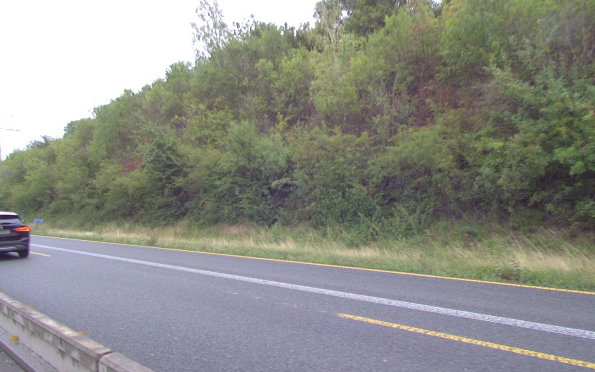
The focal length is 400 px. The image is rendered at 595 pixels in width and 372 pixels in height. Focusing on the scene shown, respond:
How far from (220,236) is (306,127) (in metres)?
6.63

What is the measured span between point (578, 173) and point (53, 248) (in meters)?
15.5

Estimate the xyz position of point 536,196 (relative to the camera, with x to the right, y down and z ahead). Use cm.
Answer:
(700, 30, 1154)

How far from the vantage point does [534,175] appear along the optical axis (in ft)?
33.8

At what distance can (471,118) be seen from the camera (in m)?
13.0

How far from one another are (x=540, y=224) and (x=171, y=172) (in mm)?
18693

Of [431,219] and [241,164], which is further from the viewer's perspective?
[241,164]

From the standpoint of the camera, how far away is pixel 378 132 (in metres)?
17.9

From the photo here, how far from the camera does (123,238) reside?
2094 centimetres

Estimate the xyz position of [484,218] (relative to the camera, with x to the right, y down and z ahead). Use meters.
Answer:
(5.55, 0.94, 11.67)

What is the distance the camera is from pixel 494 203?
474 inches

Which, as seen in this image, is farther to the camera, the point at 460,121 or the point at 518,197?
the point at 460,121

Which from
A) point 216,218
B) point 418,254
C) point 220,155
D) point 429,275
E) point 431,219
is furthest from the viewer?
point 220,155

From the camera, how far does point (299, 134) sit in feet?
66.4

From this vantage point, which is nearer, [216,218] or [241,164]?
[241,164]

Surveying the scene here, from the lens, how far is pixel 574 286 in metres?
7.11

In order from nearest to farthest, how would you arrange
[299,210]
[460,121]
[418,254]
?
1. [418,254]
2. [460,121]
3. [299,210]

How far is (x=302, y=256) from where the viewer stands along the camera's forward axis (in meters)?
11.9

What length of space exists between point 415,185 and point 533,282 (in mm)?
6374

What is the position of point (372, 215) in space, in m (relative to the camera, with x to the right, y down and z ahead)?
(2.67, 1.03, 14.02)

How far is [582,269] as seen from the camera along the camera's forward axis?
26.6 feet

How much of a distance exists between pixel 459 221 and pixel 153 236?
16.4m

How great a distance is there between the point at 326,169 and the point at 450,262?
7.07 meters
